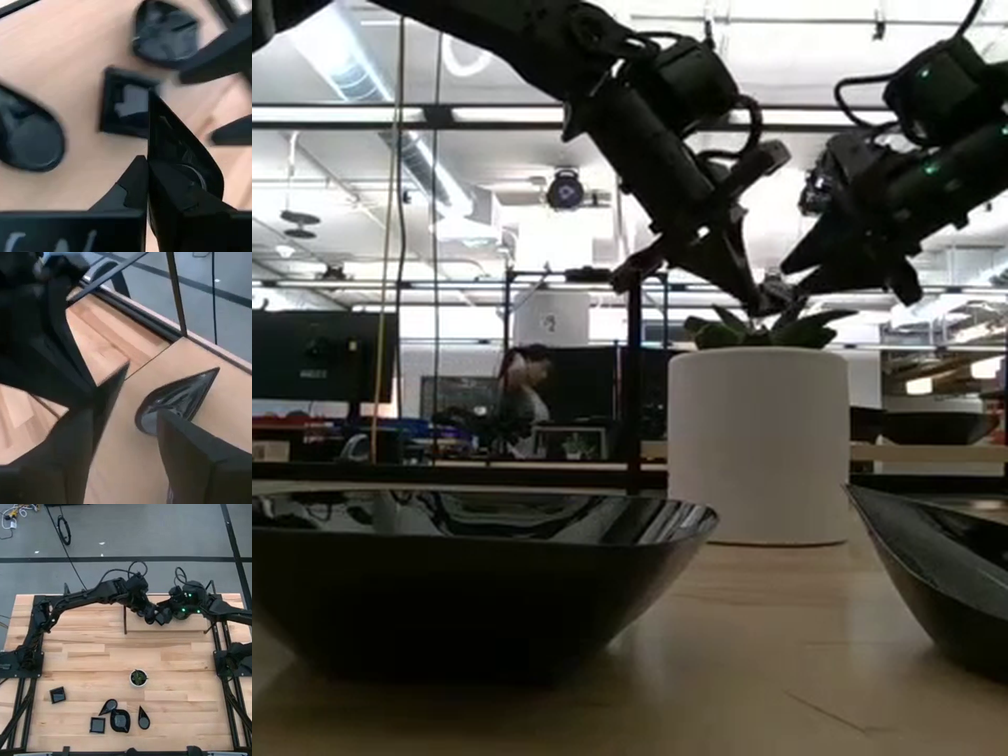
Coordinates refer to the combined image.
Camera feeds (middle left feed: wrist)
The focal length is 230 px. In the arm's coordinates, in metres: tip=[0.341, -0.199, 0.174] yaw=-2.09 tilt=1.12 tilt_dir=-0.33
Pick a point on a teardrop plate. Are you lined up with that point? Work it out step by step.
Teardrop plate: pixel (177, 400)
Where the gripper would land if it went straight down: (170, 494)
Gap right in the image ≈ 0.026 m
Gap up in the image ≈ 0.083 m
Image right, in the arm's axes = (cos(yaw), sin(yaw)) = (cos(-2.09), sin(-2.09)) = (-0.496, -0.868)
Image up, in the arm's axes = (-sin(yaw), cos(yaw)) = (0.868, -0.496)
Move = gap right × image right + gap up × image up = 0.026 × (-0.496, -0.868) + 0.083 × (0.868, -0.496) = (0.059, -0.064) m
Goal = tip + move = (0.341, -0.199) + (0.059, -0.064) = (0.400, -0.263) m
Distance to move = √(0.059² + (-0.064)²) = 0.087 m
Lined up (within 0.02 m)? 0.087 ≥ 0.02, so no
